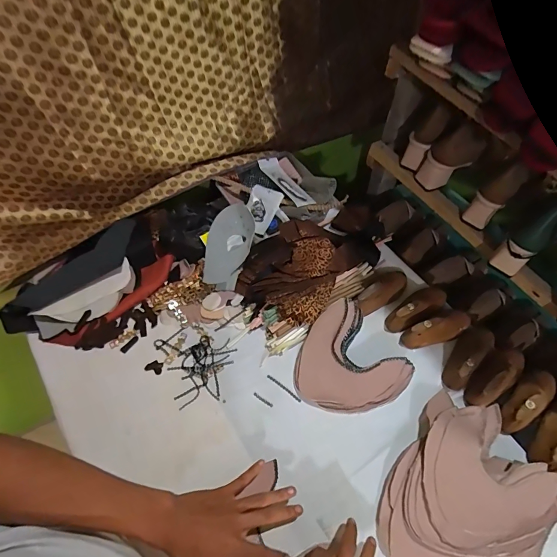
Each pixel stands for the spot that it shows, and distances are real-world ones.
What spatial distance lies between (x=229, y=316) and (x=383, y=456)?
1.145 ft

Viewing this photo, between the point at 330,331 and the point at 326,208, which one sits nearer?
the point at 330,331

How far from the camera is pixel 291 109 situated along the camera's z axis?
83.2 centimetres

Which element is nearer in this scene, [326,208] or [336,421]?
[336,421]

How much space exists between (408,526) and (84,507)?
41.1cm

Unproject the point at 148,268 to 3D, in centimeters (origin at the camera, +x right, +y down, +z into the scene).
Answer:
(-26.1, -2.1, 73.1)

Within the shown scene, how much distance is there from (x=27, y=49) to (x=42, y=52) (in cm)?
2.0

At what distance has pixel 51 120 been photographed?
610 mm

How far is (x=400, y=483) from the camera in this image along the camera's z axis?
1.731 feet

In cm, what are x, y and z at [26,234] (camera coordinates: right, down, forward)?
(-51.5, -9.0, 74.2)

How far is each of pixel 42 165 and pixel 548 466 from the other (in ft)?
3.069

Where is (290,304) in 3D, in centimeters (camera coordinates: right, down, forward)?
(2.1, 4.6, 64.5)

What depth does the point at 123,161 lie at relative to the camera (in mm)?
705

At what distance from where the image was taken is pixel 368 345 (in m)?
0.671

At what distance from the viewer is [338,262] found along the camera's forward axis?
69.5 centimetres

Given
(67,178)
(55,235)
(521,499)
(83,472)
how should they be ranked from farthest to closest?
(55,235) → (67,178) → (521,499) → (83,472)

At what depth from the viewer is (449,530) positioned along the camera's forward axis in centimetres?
48.6

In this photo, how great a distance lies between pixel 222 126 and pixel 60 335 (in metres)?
0.516

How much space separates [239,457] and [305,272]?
12.75 inches

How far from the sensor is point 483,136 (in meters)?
0.673

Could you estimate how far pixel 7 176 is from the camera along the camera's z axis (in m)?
0.627

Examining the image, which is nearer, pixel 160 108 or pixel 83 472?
pixel 83 472

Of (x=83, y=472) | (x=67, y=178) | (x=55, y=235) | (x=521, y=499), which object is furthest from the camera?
(x=55, y=235)
